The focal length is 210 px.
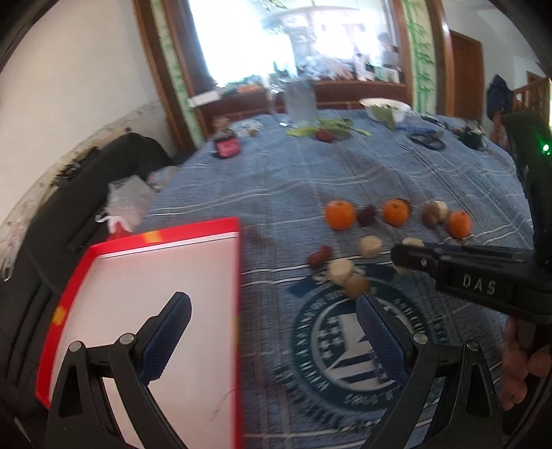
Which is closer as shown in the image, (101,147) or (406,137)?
(406,137)

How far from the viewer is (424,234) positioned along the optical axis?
0.203 meters

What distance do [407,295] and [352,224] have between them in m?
0.100

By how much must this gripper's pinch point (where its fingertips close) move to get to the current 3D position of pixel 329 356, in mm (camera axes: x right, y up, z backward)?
(43, -59, -9)

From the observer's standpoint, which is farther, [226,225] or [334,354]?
[226,225]

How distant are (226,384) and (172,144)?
69.19 inches

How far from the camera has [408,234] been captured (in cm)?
20.8

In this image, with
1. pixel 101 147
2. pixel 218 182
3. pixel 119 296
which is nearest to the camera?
pixel 119 296

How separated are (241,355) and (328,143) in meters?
0.406

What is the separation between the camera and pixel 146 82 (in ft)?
3.660

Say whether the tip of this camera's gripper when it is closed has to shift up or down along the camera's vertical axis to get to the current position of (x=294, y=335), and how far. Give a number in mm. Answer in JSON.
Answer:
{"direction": "down", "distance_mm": 48}

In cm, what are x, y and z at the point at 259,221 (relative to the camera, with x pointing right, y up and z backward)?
(-1.9, 1.6, -27.3)

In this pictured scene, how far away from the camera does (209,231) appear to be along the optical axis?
0.252 meters

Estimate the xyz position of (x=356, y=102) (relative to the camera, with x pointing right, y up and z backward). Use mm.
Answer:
(404, 641, -836)

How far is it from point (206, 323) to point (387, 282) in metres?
0.171

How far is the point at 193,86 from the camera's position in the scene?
40.51 inches

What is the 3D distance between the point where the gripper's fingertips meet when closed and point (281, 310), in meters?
0.059

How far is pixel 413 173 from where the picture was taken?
0.956ft

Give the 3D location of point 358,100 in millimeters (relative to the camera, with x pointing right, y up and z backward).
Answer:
(410, 648, -828)

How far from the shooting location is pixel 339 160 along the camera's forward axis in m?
0.348

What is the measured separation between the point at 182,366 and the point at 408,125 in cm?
69.1

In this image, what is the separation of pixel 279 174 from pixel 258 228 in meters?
0.131

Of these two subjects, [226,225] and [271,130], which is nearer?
[226,225]

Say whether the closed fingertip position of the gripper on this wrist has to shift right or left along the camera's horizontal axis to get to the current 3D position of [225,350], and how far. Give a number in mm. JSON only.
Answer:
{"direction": "left", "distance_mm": 40}

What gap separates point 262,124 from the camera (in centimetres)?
60.2

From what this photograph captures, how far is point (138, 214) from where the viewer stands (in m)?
0.644

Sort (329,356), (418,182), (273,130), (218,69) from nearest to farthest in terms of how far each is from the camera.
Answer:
(329,356), (418,182), (273,130), (218,69)
